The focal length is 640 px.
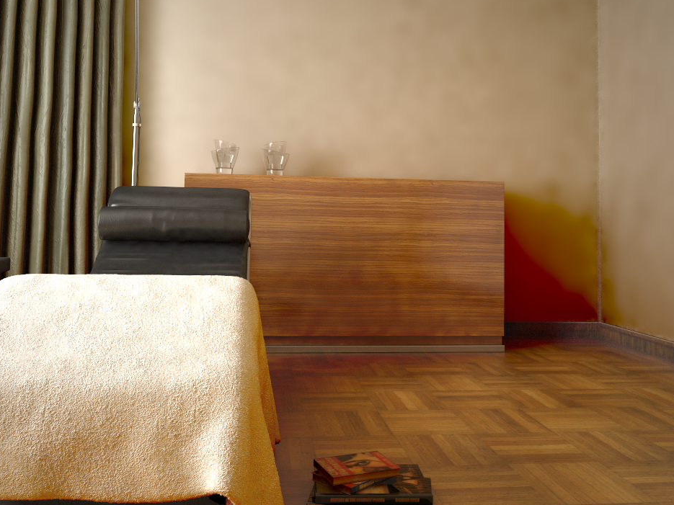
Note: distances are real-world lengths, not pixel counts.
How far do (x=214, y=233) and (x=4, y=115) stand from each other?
1.28 m

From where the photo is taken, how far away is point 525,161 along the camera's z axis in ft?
12.7

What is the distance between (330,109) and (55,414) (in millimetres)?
2846

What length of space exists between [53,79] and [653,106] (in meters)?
3.13

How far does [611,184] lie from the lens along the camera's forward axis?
149 inches

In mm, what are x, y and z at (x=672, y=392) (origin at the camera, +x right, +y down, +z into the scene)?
(1354, 560, 2665)

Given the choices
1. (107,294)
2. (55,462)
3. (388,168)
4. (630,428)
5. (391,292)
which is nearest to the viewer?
(55,462)

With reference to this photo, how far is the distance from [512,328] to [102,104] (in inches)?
104

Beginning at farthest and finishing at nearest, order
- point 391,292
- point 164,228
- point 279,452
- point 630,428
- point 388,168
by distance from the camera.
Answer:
1. point 388,168
2. point 391,292
3. point 164,228
4. point 630,428
5. point 279,452

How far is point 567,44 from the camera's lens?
3865 mm

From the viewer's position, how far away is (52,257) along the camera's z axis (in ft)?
10.2

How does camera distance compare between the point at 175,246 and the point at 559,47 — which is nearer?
the point at 175,246

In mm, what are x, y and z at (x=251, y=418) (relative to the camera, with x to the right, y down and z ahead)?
(-154, 297, 1178)

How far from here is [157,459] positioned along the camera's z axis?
1.11 m

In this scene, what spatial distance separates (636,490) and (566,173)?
257 cm

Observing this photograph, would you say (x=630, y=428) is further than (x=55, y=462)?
Yes

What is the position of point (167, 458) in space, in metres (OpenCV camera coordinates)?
(-0.29, 0.34, 1.11)

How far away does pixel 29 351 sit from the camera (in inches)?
47.3

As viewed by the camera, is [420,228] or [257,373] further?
[420,228]

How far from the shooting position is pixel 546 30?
12.6 feet

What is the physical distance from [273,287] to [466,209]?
1085mm

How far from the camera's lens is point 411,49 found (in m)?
3.73

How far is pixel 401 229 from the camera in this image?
3.32 metres
